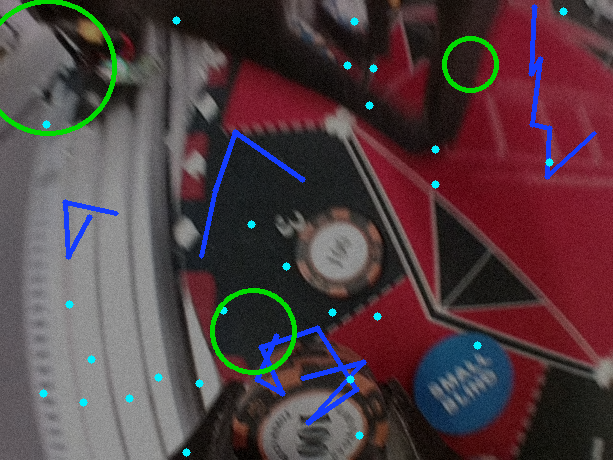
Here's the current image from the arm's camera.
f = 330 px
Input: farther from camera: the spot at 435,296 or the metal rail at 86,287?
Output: The metal rail at 86,287.
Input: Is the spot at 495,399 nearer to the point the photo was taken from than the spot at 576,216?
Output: Yes.
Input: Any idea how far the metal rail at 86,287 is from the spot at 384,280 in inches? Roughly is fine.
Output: 7 inches.
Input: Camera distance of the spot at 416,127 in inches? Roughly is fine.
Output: 3 inches.
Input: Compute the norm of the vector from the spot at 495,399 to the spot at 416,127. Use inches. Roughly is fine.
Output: 5 inches.
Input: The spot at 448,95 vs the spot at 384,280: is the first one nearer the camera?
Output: Yes.
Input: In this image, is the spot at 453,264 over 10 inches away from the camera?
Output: No.
